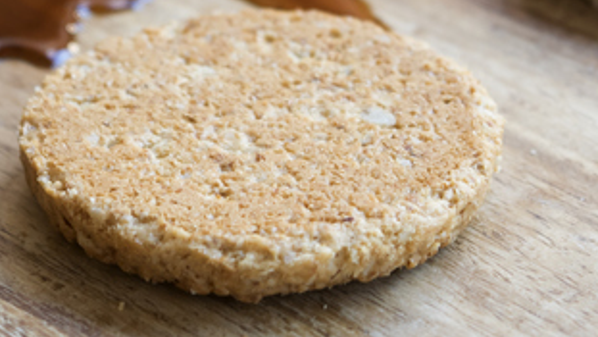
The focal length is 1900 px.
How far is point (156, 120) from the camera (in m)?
0.265
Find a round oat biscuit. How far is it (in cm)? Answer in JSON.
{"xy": [262, 153], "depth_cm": 26.0}
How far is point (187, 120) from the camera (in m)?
0.265
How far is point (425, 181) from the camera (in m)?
0.257
